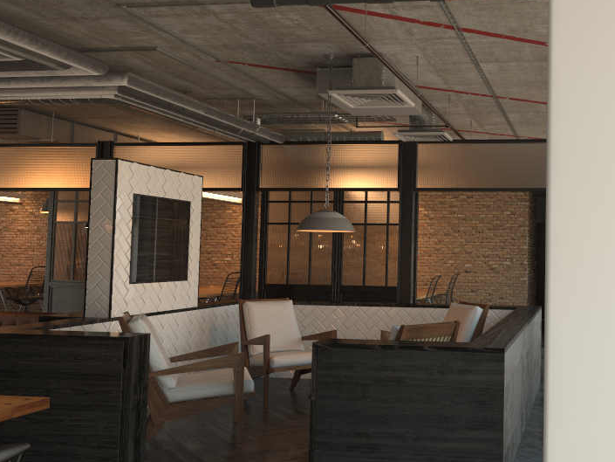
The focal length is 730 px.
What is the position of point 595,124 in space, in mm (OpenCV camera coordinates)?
(322, -121, 775)

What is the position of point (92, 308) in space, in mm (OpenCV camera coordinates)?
(-1654, 619, 6446)

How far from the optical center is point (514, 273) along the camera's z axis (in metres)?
12.7

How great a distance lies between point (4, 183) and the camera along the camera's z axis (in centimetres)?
1060

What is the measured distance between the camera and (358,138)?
9603 mm

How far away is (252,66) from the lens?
23.3ft

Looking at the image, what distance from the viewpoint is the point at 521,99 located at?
7691mm

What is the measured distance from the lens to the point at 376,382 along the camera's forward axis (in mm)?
4351

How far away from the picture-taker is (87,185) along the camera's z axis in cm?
1017

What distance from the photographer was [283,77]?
7432 mm

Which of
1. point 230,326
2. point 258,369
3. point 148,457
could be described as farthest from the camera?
point 230,326

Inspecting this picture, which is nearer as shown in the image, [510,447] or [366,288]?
[510,447]

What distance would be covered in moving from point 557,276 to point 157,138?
1163 cm

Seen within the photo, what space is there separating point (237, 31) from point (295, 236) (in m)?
4.61

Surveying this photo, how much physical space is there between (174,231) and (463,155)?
3.33 metres

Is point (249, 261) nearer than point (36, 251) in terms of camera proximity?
Yes

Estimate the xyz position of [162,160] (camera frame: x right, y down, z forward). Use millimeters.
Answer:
(-1743, -894, 9806)

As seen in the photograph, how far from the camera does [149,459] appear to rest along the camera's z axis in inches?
204

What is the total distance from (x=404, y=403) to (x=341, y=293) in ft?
18.7

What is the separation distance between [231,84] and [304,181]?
5.55 feet

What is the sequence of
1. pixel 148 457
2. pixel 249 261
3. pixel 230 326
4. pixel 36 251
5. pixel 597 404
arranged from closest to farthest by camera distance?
pixel 597 404
pixel 148 457
pixel 230 326
pixel 249 261
pixel 36 251

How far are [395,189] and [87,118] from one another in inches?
172

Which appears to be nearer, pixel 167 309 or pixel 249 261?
pixel 167 309
